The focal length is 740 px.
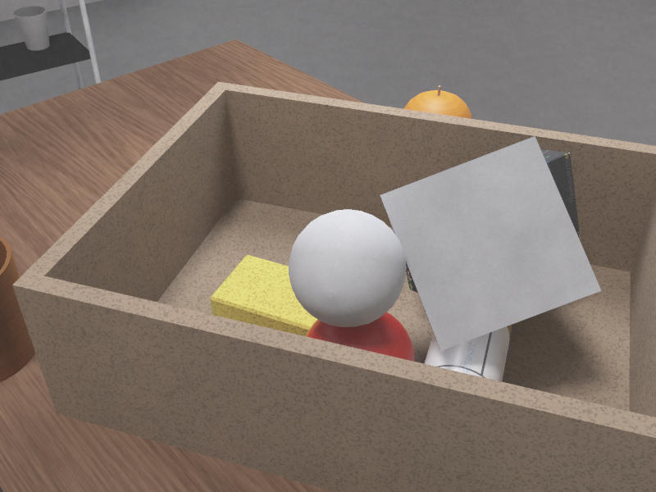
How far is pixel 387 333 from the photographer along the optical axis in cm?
48.5

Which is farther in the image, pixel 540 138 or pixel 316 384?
pixel 540 138

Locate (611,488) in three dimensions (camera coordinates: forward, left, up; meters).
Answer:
(0.395, -0.151, -0.129)

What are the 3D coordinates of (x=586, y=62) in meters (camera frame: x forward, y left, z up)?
(2.478, -0.861, 0.610)

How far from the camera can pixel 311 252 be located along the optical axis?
1.456 feet

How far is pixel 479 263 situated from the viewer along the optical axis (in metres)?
0.473

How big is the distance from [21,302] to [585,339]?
0.412 meters

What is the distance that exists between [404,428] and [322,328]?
0.099m

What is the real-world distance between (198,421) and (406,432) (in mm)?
140

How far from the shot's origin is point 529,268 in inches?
18.52

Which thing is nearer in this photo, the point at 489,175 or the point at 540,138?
the point at 489,175

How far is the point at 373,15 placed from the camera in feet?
9.262

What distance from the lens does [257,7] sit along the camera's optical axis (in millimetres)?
2887

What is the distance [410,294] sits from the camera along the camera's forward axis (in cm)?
62.5

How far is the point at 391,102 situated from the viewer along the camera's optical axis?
2249 mm

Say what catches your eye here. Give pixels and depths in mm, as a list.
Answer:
- tile (489, 243): 474 mm

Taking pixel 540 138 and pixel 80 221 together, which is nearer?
pixel 80 221

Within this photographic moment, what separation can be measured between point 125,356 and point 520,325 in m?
0.310
